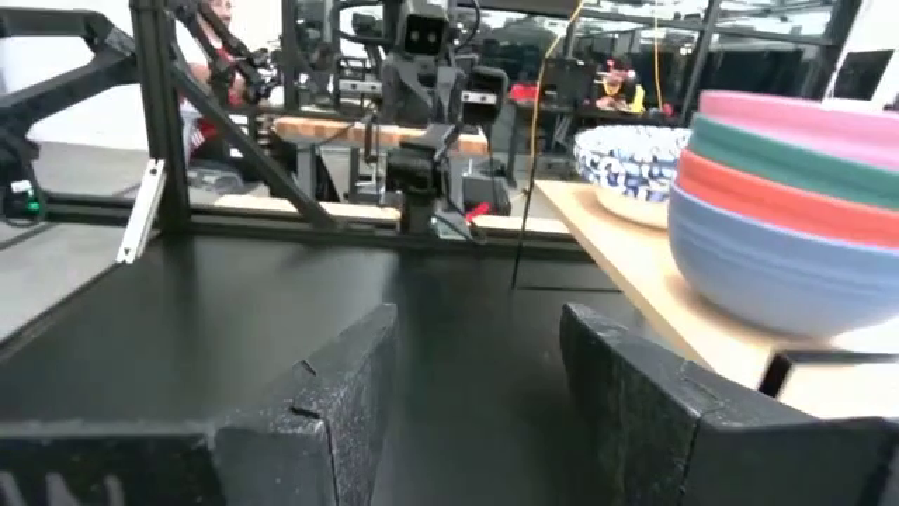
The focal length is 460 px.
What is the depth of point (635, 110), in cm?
437.9
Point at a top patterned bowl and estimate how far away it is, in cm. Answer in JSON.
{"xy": [625, 155], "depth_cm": 41.0}
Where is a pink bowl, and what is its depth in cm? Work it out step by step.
Location: (857, 135)
Edges: (797, 143), (804, 100)
Apparent size = √((804 − 797)² + (143 − 100)²) = 44 px
Real size ≈ 1.9 cm
Distance from the camera = focal length × real size / apparent size = 460 × 1.9 / 44 = 19.9 cm
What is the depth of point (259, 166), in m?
0.67
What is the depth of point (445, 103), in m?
0.46
